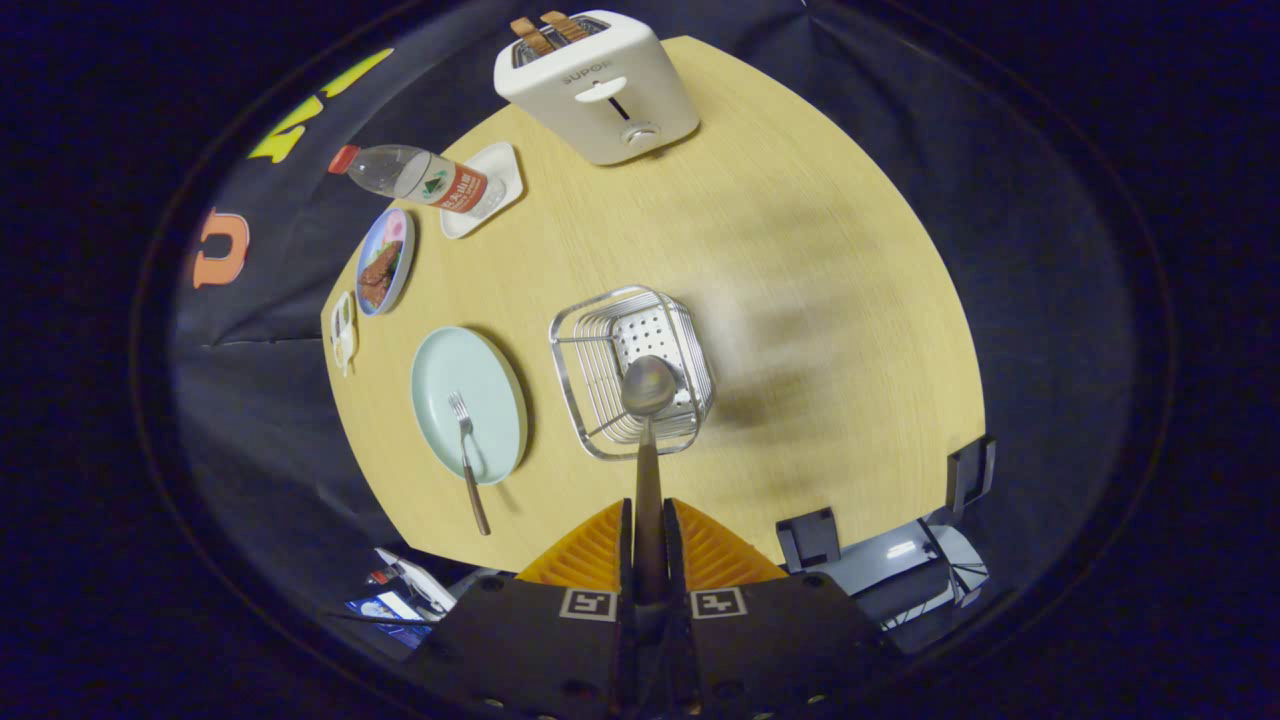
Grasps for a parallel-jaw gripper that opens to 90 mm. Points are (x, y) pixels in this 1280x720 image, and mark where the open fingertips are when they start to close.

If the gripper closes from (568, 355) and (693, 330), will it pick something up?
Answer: Yes

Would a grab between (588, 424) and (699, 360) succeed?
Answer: Yes

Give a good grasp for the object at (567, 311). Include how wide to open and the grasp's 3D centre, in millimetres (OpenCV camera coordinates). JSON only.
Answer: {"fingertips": [[566, 357], [697, 343]], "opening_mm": 88, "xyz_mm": [-14, -10, 200]}

